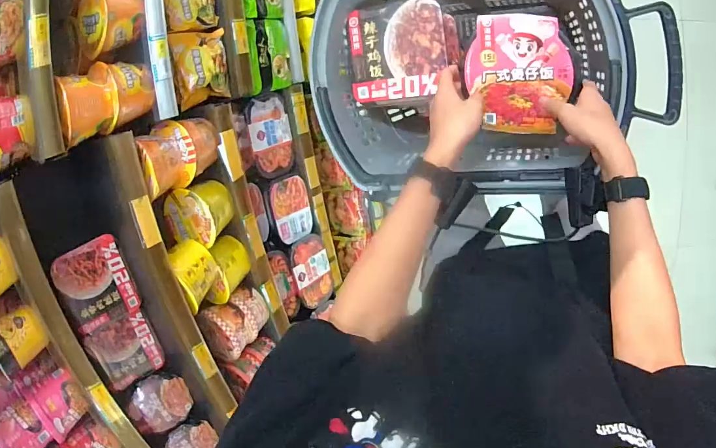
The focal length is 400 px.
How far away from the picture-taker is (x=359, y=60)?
649 millimetres

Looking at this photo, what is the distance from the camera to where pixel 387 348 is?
1.092 ft

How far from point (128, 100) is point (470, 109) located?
580 millimetres

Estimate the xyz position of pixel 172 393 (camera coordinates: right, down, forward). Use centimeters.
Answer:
(-46.3, 41.3, 84.3)

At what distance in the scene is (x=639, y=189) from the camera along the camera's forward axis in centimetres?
35.6

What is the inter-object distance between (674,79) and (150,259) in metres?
0.927

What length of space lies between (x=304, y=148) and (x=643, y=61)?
911mm

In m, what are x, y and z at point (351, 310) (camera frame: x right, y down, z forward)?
(-0.008, 0.086, 0.392)

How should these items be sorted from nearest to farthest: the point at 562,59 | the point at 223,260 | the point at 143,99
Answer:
the point at 562,59, the point at 143,99, the point at 223,260

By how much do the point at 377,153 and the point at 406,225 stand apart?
1.076ft

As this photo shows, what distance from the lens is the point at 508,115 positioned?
0.543 metres

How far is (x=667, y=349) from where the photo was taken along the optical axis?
0.946 ft

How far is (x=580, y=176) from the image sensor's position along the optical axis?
39.7 cm

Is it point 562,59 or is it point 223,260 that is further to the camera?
point 223,260

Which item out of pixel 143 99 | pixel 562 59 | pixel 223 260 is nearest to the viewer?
pixel 562 59

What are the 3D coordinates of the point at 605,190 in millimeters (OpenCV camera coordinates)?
(266, -34, 374)

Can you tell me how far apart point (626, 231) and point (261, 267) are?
832 millimetres

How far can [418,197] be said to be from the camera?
0.435 meters

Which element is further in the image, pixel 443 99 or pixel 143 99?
pixel 143 99

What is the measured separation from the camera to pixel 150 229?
0.687m

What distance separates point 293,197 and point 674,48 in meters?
0.997

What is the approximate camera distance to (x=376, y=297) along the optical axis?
40.4 centimetres
